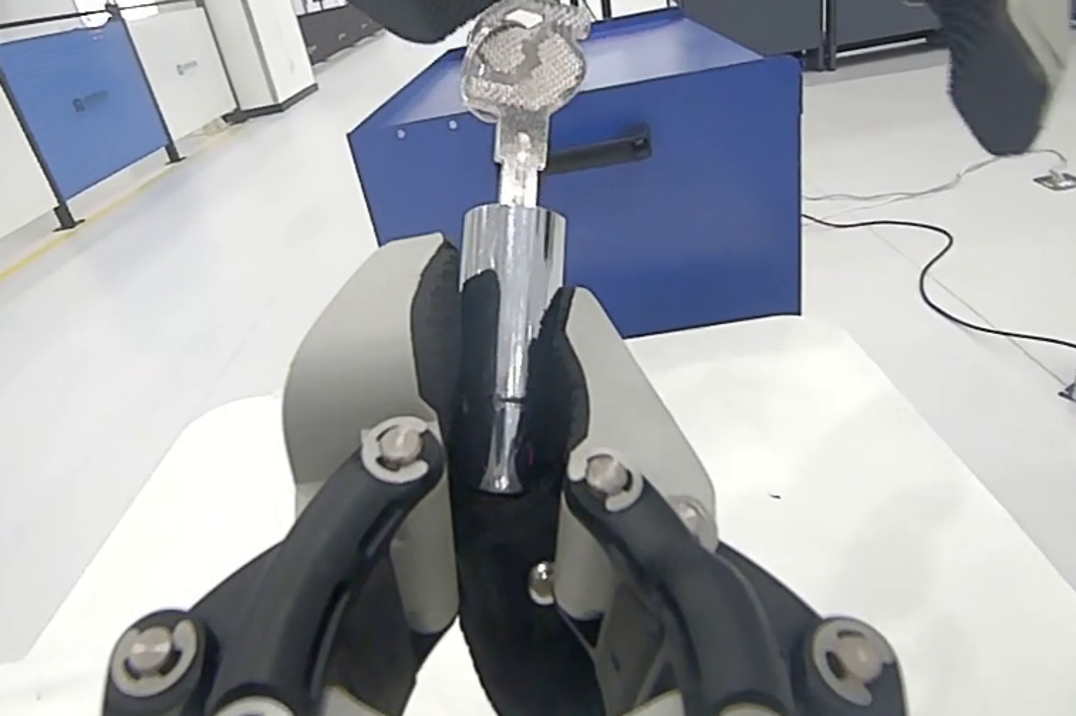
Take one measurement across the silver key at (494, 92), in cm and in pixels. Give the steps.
Real span ≈ 2.0 cm
Edge pixels: (461, 83), (555, 109)
Span in the image = √((555 - 461)² + (109 - 83)²) = 98 px
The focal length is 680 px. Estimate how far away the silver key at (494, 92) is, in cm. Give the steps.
Distance from the camera = focal length · real span / span in the image = 680 · 2.0 / 98 = 13.9 cm
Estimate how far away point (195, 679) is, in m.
0.064
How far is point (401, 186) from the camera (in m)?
0.637
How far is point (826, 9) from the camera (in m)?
3.829
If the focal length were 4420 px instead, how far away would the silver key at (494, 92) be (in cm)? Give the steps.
Distance from the camera = focal length · real span / span in the image = 4420 · 2.0 / 98 = 90.2 cm
